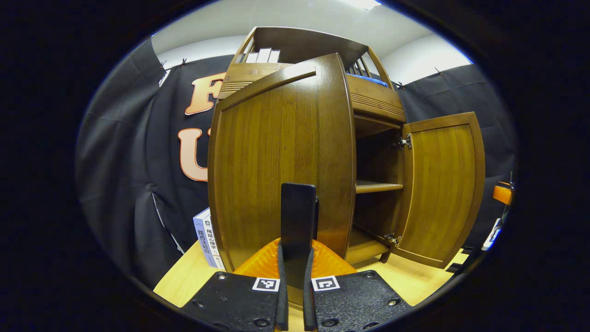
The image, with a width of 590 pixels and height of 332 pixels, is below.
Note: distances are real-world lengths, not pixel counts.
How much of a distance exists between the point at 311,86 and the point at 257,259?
19.9 centimetres

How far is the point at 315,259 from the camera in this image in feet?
0.29

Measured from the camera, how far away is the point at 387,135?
0.45 m

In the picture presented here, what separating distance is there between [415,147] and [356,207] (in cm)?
46.3

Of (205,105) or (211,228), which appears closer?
(211,228)

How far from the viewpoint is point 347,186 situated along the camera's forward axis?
0.12 m

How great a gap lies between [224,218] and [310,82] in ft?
0.96

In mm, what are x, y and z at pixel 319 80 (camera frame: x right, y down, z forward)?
(28, -112, 137)

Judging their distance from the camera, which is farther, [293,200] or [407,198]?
[407,198]

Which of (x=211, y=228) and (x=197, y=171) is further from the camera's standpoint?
(x=197, y=171)

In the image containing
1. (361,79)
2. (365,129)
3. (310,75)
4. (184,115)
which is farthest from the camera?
(184,115)

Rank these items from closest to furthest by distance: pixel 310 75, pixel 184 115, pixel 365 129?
pixel 310 75, pixel 365 129, pixel 184 115

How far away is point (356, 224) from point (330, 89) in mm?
730

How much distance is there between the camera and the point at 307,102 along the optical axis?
0.495 feet

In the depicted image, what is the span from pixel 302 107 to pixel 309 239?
0.490ft

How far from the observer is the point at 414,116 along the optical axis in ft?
2.51

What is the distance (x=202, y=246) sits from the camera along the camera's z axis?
1.232 feet

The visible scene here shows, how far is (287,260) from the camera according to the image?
0.10m

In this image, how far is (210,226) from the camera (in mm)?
382

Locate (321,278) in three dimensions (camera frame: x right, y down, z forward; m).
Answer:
(0.017, 0.074, 0.063)

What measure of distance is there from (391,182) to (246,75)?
583 mm

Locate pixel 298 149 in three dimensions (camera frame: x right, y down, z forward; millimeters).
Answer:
(5, -23, 157)

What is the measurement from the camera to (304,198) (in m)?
0.10
